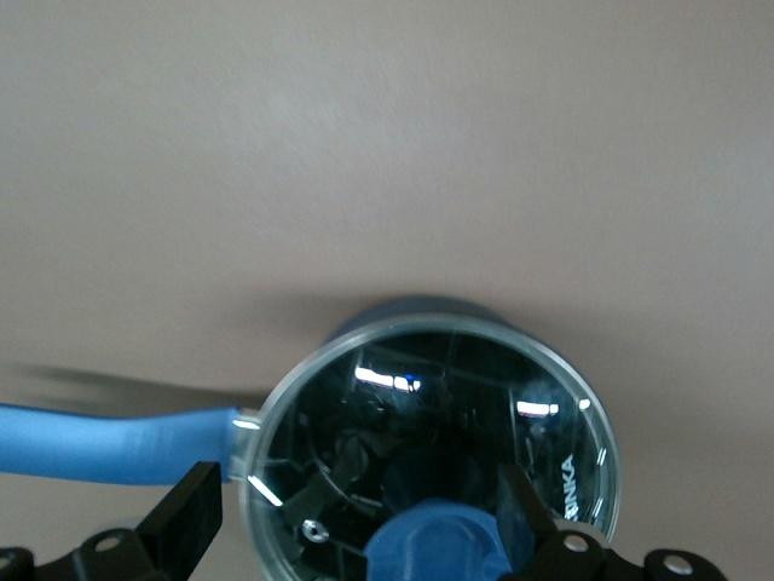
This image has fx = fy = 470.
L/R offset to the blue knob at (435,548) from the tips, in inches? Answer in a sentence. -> Relative to the jaws, the side-to-side position of the blue knob at (435,548) is 1.0 inches right.
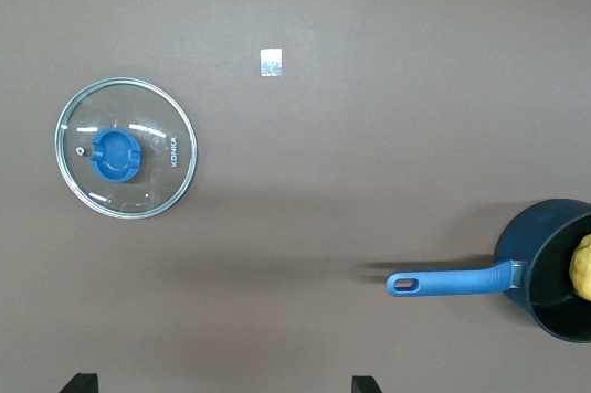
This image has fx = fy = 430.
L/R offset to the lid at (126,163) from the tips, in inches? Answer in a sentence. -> Relative to the jaws, the side-to-side position of the lid at (126,163) is 5.4 inches left.
